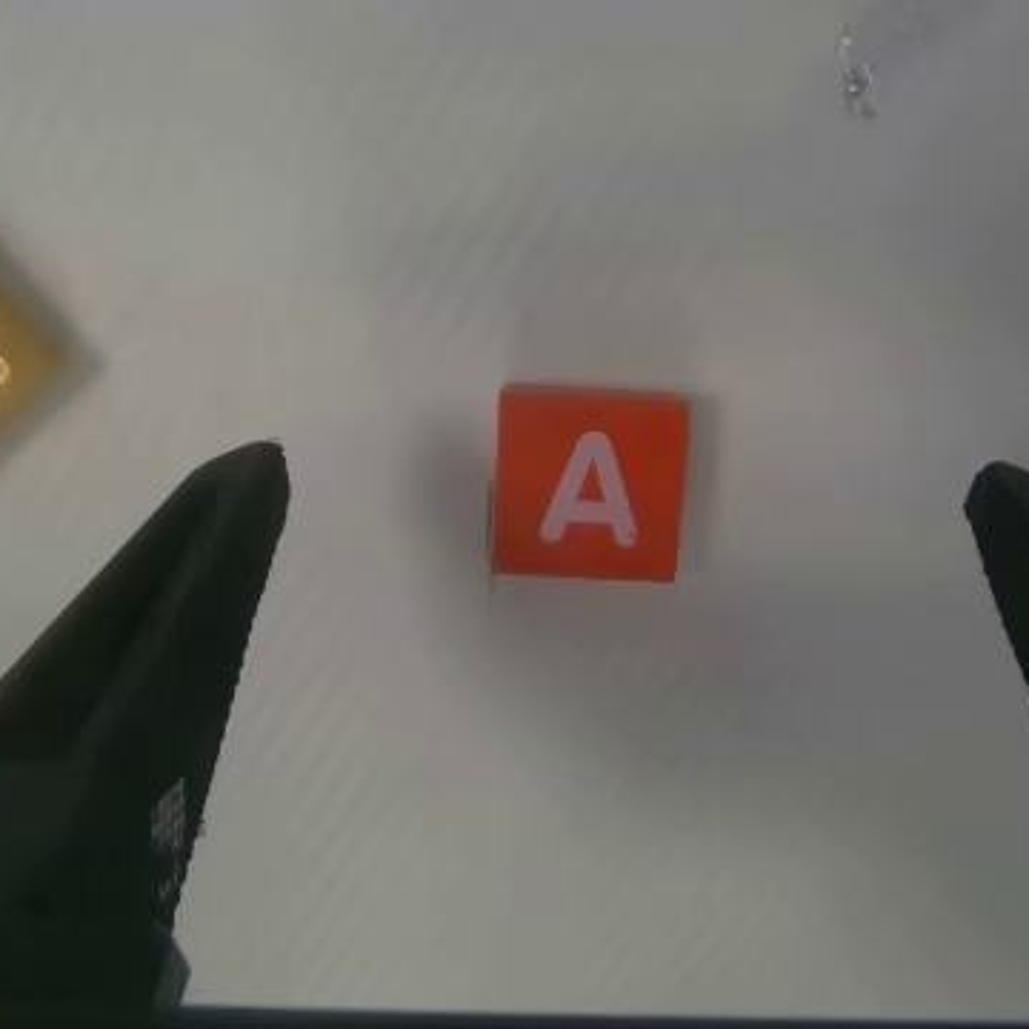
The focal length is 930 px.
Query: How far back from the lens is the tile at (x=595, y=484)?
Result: The tile at (x=595, y=484) sits about 144 mm away.
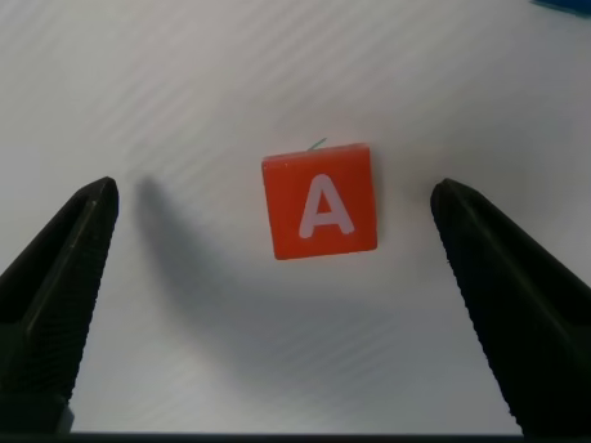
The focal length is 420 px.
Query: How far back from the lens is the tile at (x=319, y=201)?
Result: The tile at (x=319, y=201) sits about 117 mm away.
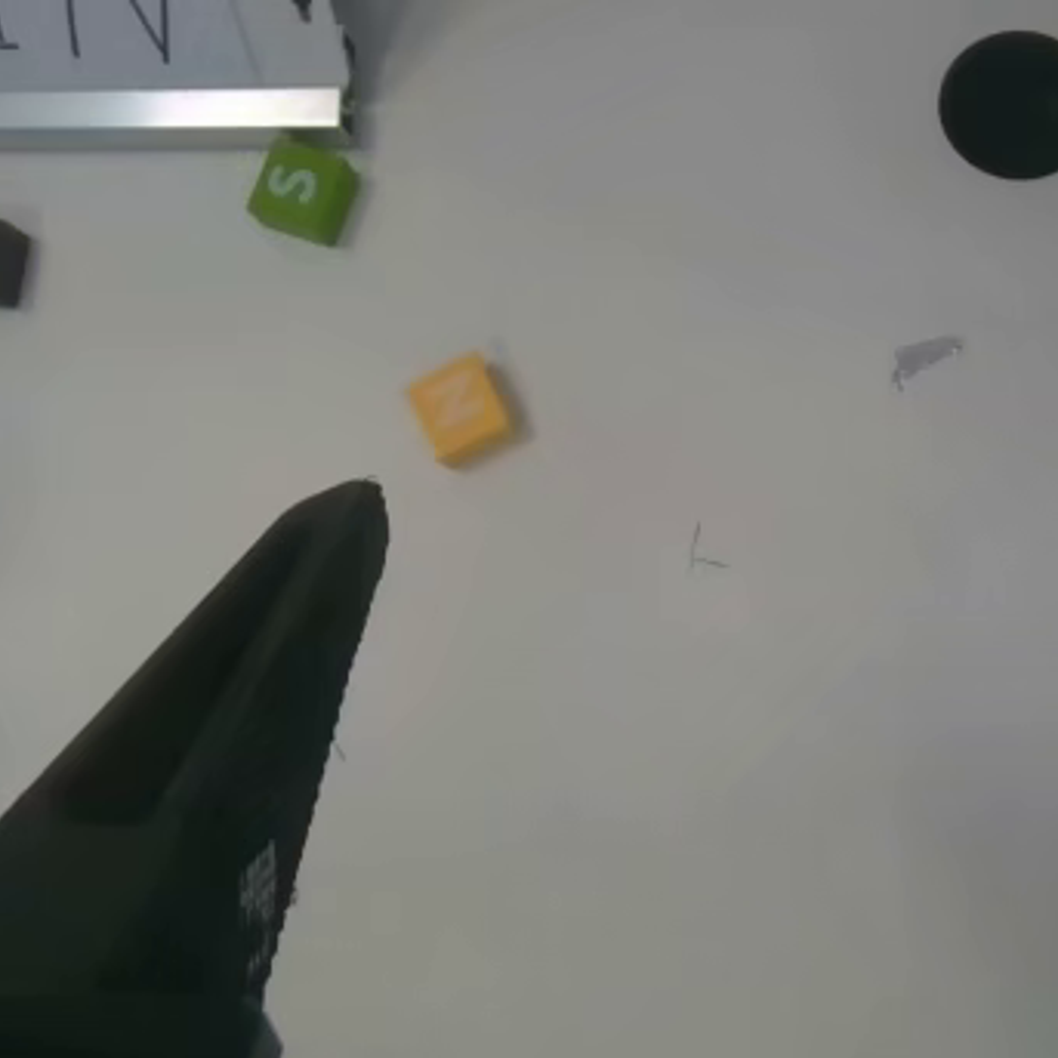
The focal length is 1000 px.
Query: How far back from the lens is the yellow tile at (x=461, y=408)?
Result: The yellow tile at (x=461, y=408) sits about 350 mm away.
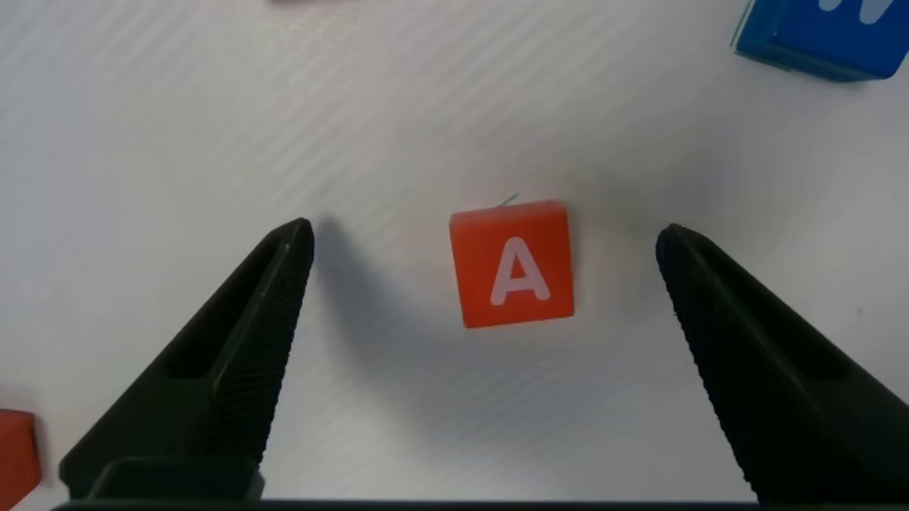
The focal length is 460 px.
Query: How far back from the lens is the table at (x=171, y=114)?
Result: The table at (x=171, y=114) sits about 124 mm away.
